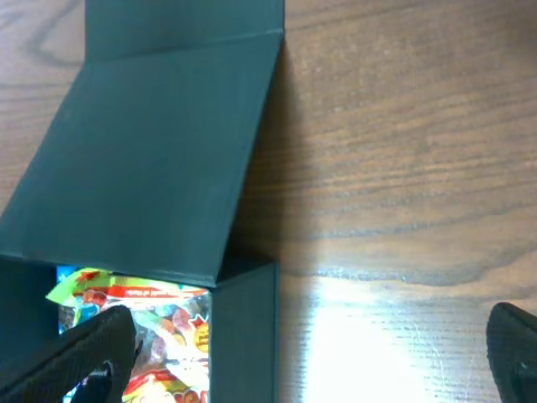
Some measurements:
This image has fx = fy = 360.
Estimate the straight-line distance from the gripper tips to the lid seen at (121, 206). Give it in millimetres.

186

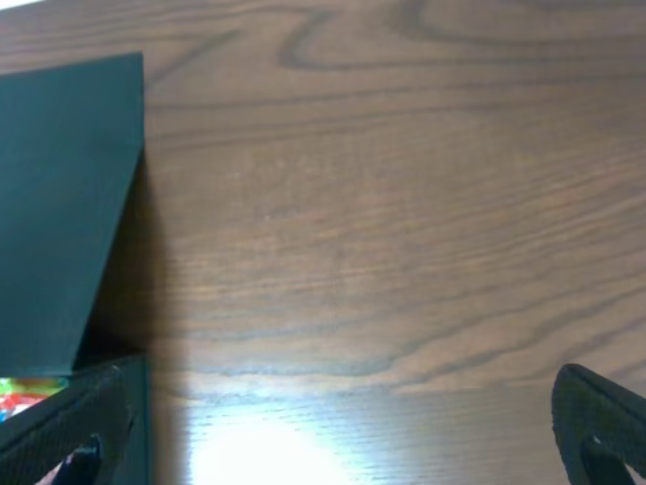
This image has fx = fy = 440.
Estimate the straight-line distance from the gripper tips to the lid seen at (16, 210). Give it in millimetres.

348

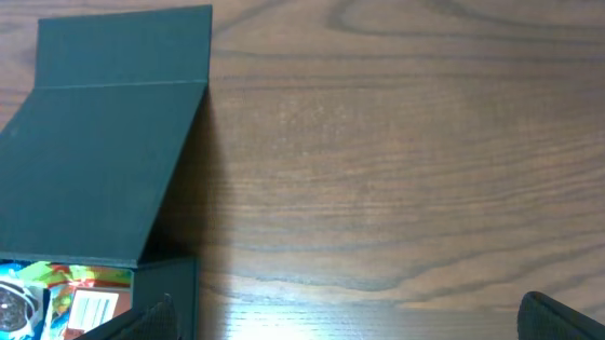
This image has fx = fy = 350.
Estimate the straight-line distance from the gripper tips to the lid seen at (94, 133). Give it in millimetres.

337

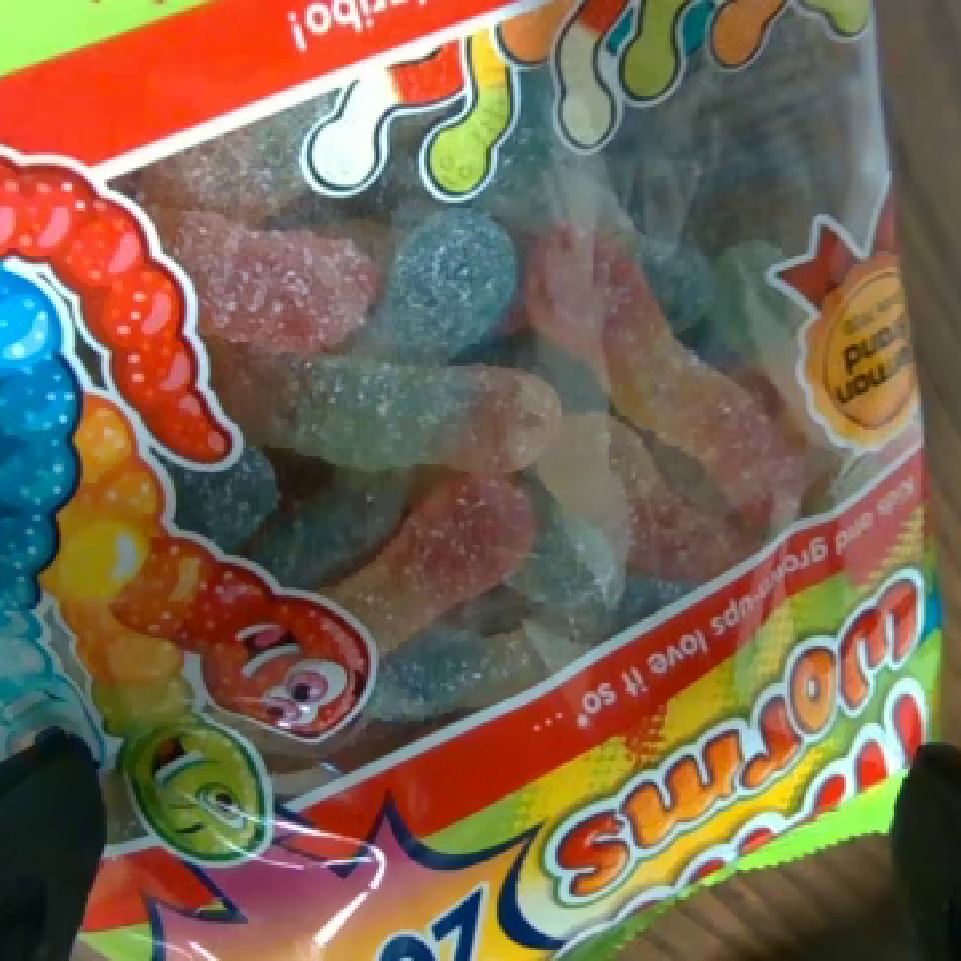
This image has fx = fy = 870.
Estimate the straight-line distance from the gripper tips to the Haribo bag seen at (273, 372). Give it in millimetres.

50

